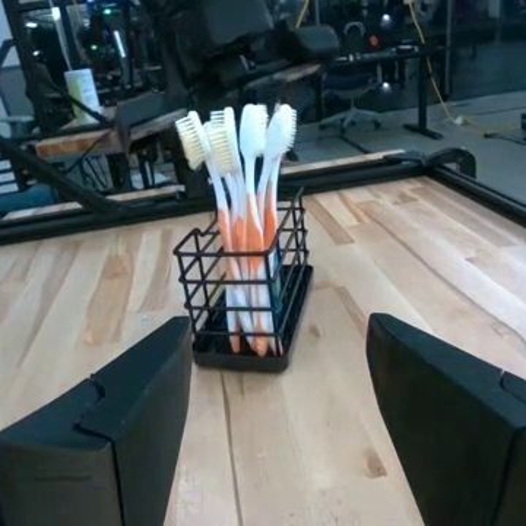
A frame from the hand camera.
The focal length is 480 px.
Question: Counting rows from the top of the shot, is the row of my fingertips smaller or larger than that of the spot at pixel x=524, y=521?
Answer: The row number is smaller for the fingertips.

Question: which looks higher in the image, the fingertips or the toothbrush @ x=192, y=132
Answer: The toothbrush @ x=192, y=132 is higher in the image.

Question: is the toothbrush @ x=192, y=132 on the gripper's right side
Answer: No

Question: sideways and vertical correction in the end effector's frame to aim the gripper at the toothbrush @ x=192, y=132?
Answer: Move the gripper 4.3 centimetres left and 2.4 centimetres up.

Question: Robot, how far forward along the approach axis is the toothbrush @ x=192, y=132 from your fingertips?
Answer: Roughly 21.3 centimetres ahead of the tips.

